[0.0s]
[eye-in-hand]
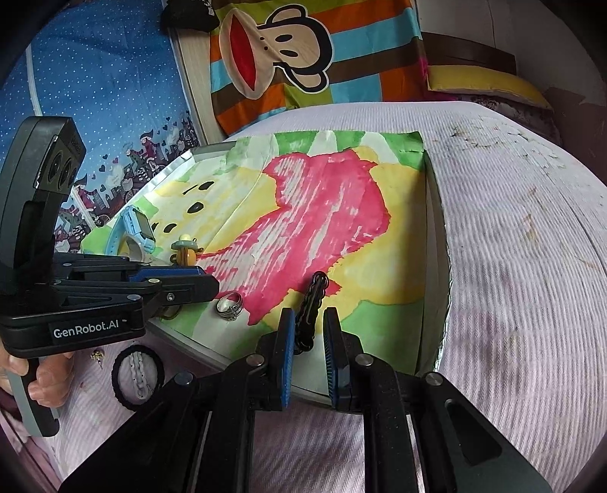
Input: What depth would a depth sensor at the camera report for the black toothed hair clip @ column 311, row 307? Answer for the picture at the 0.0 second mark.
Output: 137 millimetres
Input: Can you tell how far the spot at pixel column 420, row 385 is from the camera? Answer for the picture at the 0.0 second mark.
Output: 64 millimetres
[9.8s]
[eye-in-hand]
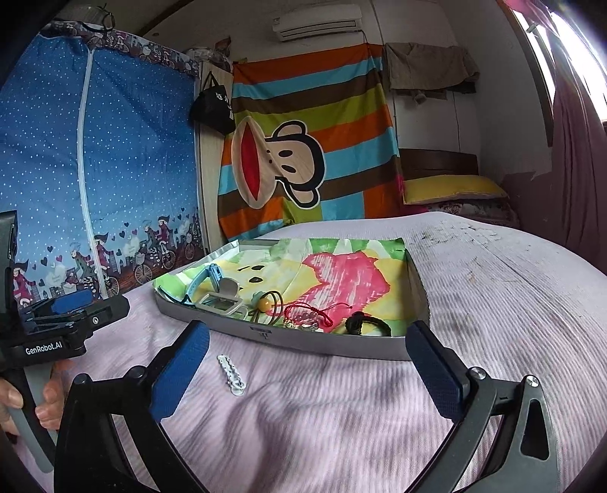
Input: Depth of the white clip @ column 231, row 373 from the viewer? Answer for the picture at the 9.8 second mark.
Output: 200 millimetres
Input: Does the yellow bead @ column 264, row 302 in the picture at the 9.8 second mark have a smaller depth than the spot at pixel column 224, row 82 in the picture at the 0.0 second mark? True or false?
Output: true
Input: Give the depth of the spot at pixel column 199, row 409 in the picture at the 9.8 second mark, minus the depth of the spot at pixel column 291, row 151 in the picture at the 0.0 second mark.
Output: -114 millimetres
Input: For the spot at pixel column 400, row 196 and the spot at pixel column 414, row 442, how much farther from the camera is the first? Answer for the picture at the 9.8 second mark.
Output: 1161 millimetres
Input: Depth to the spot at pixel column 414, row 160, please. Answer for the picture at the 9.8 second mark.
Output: 1475 millimetres
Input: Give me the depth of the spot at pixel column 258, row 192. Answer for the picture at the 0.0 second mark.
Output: 245 millimetres
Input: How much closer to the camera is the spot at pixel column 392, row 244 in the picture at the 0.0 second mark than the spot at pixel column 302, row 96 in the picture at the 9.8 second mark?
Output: 1317 millimetres
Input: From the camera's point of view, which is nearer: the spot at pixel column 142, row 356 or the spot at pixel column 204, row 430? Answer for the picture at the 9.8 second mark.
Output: the spot at pixel column 204, row 430
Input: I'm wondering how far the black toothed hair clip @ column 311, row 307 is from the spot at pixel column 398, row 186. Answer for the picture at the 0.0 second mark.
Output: 142 millimetres
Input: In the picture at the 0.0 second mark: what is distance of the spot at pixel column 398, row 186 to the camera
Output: 200 millimetres
